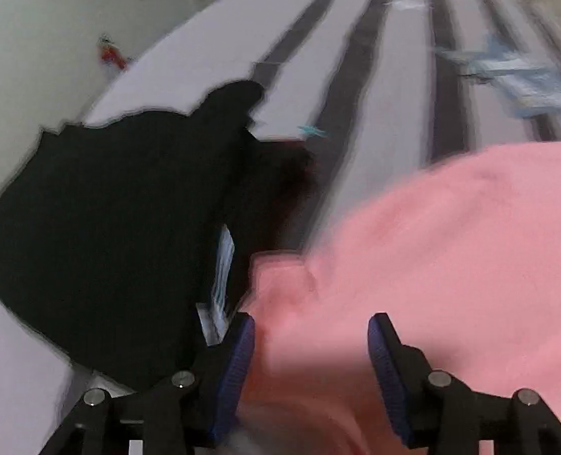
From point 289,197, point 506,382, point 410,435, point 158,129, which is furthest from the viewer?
point 158,129

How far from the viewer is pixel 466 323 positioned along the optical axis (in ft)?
0.385

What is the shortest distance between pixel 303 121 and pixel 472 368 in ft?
0.585

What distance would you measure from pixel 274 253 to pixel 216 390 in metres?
0.090

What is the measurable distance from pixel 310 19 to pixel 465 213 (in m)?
0.273

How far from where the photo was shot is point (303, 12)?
29.7 cm

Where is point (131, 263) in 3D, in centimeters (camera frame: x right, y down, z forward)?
(-8.6, 2.0, 16.3)

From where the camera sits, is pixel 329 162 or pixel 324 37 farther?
pixel 324 37

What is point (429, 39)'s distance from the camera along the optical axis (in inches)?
9.55

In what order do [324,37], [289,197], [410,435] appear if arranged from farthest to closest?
[324,37] → [289,197] → [410,435]

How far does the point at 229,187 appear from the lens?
0.177 meters

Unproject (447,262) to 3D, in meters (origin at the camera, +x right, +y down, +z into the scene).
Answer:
(0.080, 0.017, 0.132)

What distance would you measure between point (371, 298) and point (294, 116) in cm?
13.5

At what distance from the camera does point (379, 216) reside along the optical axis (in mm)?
147

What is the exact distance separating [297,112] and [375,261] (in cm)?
12.1

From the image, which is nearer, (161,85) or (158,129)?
(158,129)

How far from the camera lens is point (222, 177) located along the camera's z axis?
0.180 m

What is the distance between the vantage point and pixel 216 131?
0.668ft

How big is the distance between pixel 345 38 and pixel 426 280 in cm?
24.3

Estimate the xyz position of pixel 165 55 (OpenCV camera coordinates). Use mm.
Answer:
(-135, -194, 295)

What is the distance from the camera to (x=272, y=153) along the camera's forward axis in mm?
186

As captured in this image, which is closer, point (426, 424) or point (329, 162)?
point (426, 424)

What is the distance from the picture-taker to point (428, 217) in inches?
5.59
